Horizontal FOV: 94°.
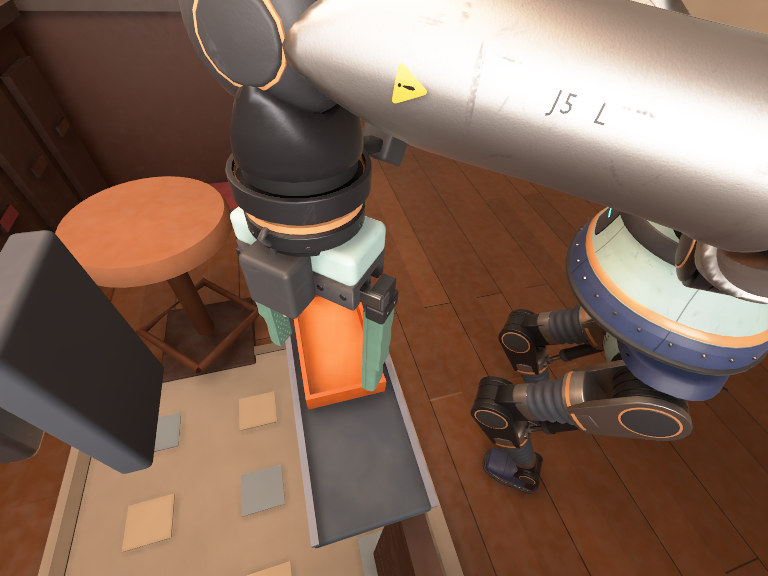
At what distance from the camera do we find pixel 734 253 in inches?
5.73

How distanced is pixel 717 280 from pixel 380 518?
39.9cm

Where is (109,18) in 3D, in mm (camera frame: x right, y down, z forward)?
(-1199, -1177, 1568)

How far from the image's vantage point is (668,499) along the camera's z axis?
1.24m

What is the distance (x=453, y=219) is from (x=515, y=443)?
146.7 centimetres

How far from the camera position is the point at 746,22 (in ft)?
5.78

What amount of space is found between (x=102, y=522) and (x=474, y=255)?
6.093 feet

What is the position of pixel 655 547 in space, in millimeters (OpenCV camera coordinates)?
(868, 829, 1148)

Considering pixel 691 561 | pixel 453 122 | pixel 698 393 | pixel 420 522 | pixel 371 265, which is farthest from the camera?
pixel 691 561

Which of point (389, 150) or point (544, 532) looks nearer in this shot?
point (389, 150)

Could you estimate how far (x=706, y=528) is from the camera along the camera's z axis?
1.19 meters

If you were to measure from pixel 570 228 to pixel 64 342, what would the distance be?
2.42 meters

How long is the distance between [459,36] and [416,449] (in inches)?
14.47

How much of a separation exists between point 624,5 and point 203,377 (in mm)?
1574

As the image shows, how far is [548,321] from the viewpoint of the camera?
1.05 meters

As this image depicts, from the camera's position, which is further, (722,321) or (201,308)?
(201,308)

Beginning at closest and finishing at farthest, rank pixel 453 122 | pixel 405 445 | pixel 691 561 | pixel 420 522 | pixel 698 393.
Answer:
pixel 453 122
pixel 405 445
pixel 420 522
pixel 698 393
pixel 691 561

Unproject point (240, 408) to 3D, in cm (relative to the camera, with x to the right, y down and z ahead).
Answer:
(-53.0, 44.5, 132.6)

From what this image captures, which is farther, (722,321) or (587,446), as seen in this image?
(587,446)

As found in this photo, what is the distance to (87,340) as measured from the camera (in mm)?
294

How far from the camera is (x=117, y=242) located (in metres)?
0.97

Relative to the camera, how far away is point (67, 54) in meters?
1.62

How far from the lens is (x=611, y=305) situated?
23.54 inches
